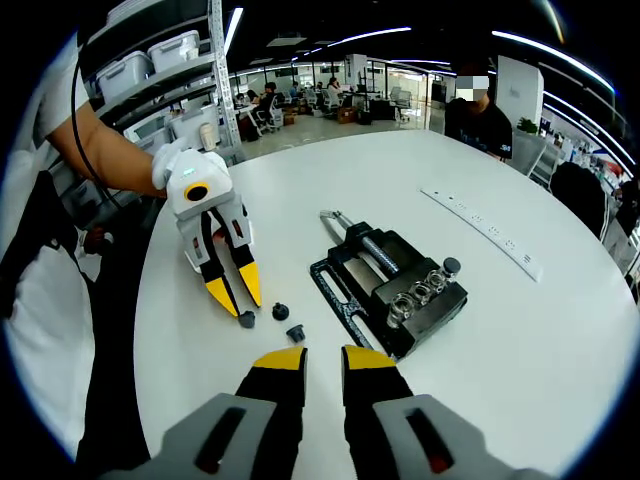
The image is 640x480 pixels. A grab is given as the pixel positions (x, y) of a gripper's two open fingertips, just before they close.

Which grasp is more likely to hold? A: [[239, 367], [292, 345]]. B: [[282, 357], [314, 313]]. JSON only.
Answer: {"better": "B", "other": "misses"}

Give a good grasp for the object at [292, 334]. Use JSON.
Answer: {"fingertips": [[291, 322], [305, 351]]}

